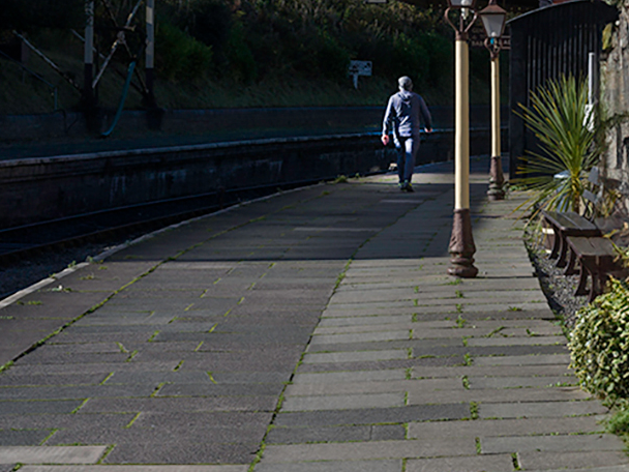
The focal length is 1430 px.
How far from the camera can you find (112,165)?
78.0 feet

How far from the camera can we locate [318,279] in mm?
12016

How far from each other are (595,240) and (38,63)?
24.6m

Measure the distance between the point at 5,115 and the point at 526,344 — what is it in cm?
2198

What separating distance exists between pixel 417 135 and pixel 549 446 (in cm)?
1513

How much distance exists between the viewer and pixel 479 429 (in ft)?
21.6

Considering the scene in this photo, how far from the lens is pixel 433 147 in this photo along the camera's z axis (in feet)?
120

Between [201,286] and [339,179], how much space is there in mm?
12781

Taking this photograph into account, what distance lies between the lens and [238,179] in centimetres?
2816

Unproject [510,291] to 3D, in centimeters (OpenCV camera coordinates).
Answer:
(151, 42, 1093)

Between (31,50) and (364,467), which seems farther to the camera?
(31,50)

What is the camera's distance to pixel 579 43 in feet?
66.5

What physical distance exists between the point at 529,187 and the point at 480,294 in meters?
9.20

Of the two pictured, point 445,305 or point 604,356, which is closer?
point 604,356

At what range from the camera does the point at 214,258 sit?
1349 cm

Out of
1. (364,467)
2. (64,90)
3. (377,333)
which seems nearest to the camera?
(364,467)

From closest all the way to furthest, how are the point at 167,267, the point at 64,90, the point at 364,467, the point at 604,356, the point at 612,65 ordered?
the point at 364,467, the point at 604,356, the point at 167,267, the point at 612,65, the point at 64,90

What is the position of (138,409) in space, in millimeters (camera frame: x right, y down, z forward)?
(-882, 871, 7257)

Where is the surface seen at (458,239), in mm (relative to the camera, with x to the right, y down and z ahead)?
(1189, 28, 11756)

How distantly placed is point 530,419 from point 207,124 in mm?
30395

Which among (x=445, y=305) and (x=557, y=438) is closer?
(x=557, y=438)

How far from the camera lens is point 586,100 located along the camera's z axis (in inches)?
647

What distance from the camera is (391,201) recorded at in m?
19.9
